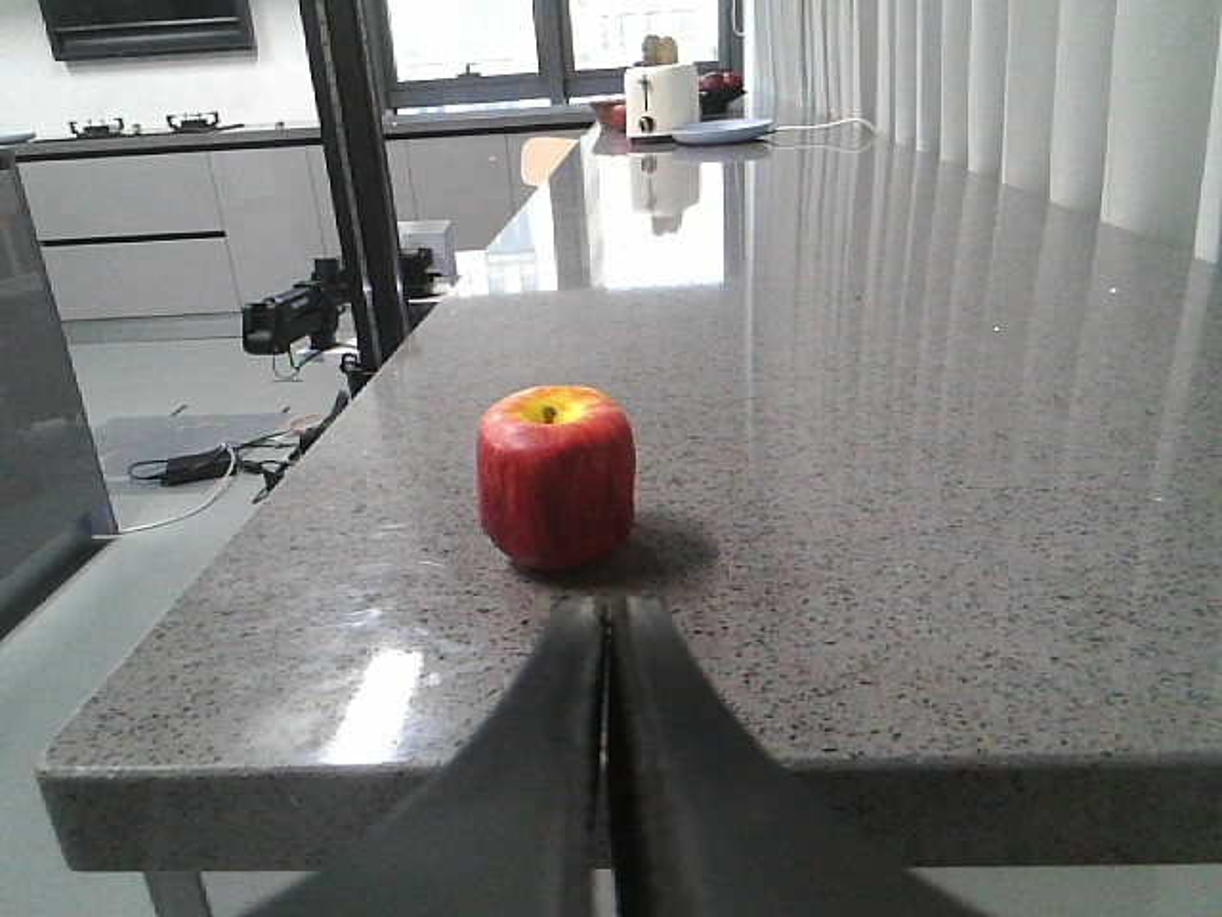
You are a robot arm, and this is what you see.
depth of the apple at pixel <558, 480>
(Unit: centimetres) A rough figure will do. Write numbers in words. thirty-four centimetres
Width of the apple at pixel <558, 480> please. (Unit: centimetres) A rough figure will do. Write numbers in words. six centimetres
please estimate depth for the toaster at pixel <659, 96>
(Unit: centimetres) A rough figure will do. Write numbers in words. two hundred fifteen centimetres
